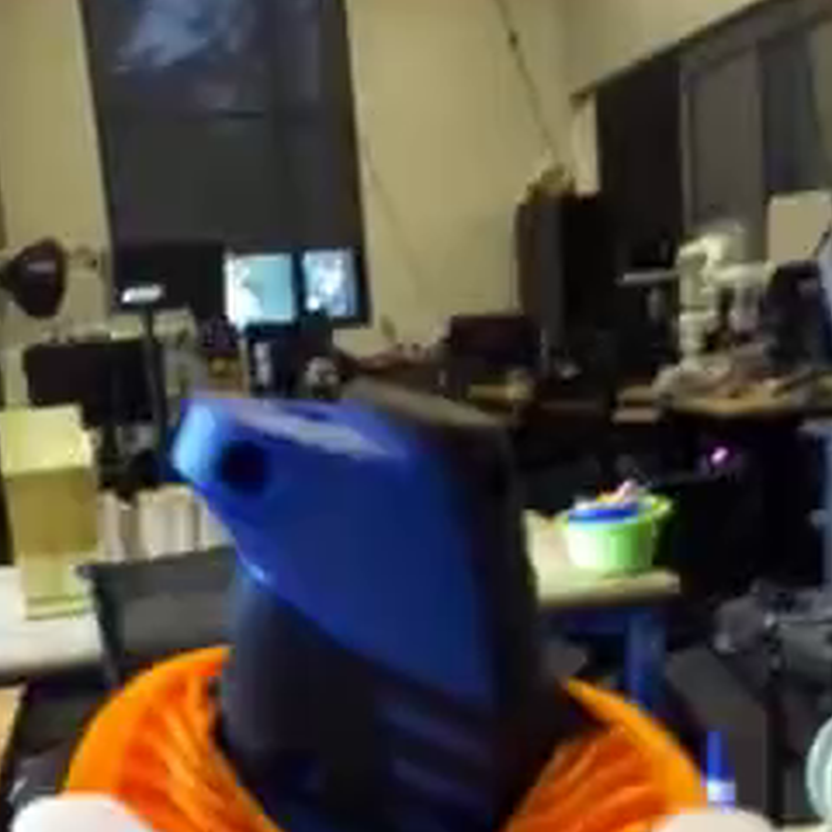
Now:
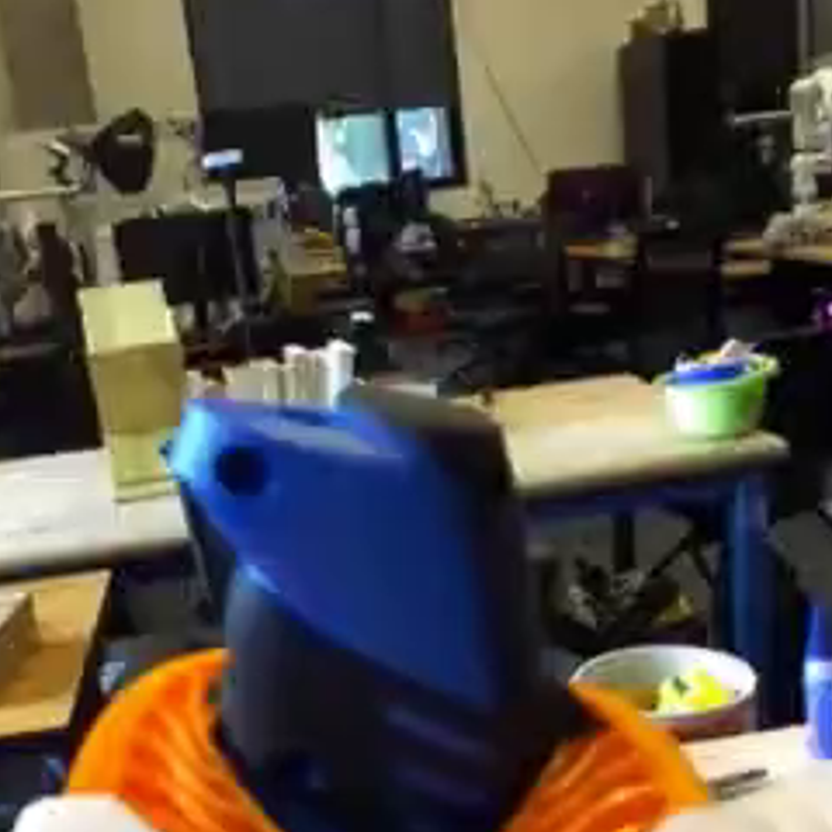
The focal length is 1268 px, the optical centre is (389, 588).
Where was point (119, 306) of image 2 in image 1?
[34, 428]
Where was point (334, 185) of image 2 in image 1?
[240, 319]
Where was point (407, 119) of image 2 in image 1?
[313, 261]
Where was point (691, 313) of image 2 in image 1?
[586, 456]
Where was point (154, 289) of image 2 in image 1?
[70, 413]
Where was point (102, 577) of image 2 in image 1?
[13, 693]
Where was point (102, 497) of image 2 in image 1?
[12, 614]
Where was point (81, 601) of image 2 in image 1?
out of view
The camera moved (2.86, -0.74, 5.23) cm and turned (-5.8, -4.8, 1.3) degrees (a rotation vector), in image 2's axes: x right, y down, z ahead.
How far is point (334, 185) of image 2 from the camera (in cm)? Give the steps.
Same point in image 1: (240, 319)
Lens distortion: small
Corrected for the turn = (240, 319) rotated by (5.8, 4.8, -1.3) degrees = (337, 186)
Disparity in x = 337 - 334 = 3 px, too small to triangulate
Depth by eye ≈ 537.3 cm
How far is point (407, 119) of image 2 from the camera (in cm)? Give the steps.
Same point in image 1: (313, 261)
Lens distortion: small
Corrected for the turn = (313, 261) rotated by (5.8, 4.8, -1.3) degrees = (410, 121)
Disparity in x = 410 - 407 = 3 px, too small to triangulate
Depth by eye ≈ 555.1 cm
